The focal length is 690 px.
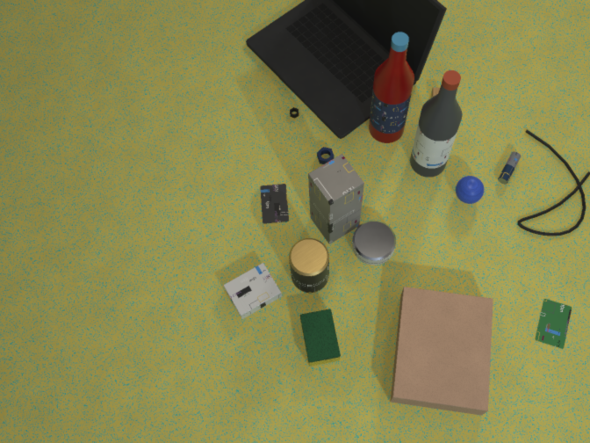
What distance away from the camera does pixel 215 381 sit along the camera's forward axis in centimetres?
129.1

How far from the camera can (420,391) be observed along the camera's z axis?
1213 millimetres

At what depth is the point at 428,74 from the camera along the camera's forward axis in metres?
1.539

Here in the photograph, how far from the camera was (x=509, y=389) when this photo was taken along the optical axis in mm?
1263

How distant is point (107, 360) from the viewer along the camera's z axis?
1315mm

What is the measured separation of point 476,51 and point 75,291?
1006 mm

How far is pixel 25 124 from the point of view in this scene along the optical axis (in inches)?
60.20

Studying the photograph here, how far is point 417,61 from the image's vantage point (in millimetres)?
1484

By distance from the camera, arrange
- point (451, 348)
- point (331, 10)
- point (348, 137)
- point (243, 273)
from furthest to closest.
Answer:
1. point (331, 10)
2. point (348, 137)
3. point (243, 273)
4. point (451, 348)

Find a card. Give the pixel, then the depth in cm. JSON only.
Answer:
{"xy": [553, 323], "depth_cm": 130.6}

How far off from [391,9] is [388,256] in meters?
0.531

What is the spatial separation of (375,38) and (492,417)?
0.845 m

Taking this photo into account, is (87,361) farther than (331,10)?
No

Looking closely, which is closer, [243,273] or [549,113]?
[243,273]

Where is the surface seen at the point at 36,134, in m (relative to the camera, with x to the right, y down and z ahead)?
(-0.562, -0.190, 1.518)

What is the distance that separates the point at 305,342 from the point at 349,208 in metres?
0.259

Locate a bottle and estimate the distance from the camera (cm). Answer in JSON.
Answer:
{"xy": [392, 93], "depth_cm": 130.4}

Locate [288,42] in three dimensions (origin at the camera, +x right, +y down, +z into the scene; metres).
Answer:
(-0.015, -0.405, 1.573)

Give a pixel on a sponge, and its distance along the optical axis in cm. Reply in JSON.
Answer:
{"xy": [320, 337], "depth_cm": 127.6}

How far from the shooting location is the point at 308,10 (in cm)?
160.8

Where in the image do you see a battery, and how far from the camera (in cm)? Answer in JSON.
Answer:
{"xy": [509, 167], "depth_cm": 141.7}
